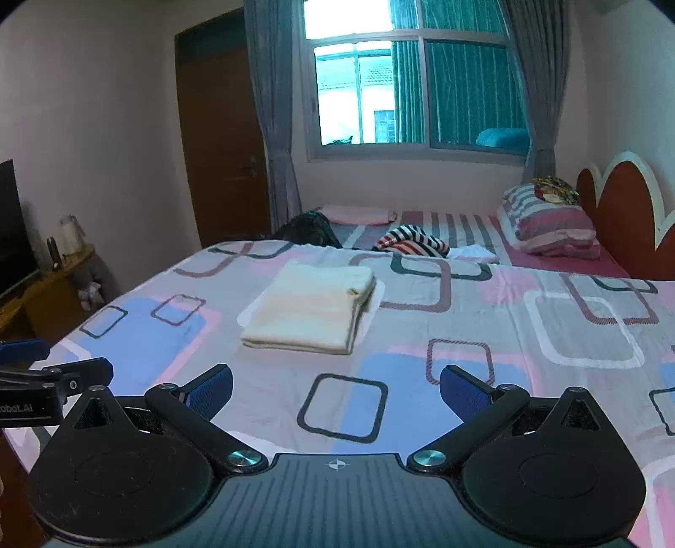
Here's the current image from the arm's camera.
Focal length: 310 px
Could you estimate how far the pink folded cloth at (359, 215) is from the camera? Reply in plain English. Answer: I'd say 2.05 m.
From the camera's point of view, which is nearer: point (265, 151) or point (558, 97)? Reply in plain English. Answer: Point (558, 97).
Can you measure the pink folded cloth at (359, 215) to point (444, 38)? Reply in plain English. Answer: Close to 1.48 m.
camera distance: point (161, 205) less than point (291, 103)? Answer: no
More than 0.7 m between the camera and point (444, 38)? Answer: yes
How far into the scene is point (242, 96), counting from the camera? Reply in plain English. Answer: 2.08 m from the camera.
From this vantage point, how far off is point (396, 218)? Reply in plain English. Answer: Looks like 2.05 m.
